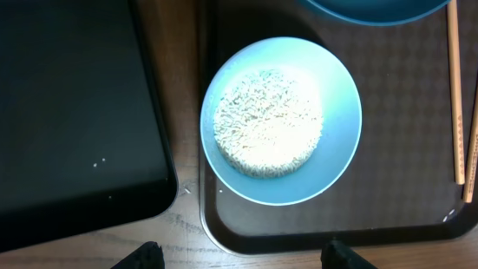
**In this wrist-camera shot, is the light blue bowl at x=287, y=53 to the right or the left of the black tray at x=391, y=203?**
left

**Should the gripper go up or down in the frame to approach the light blue bowl at x=287, y=53?**
up

**From the light blue bowl at x=287, y=53, is the black tray at x=391, y=203 down or up in the frame?**
down

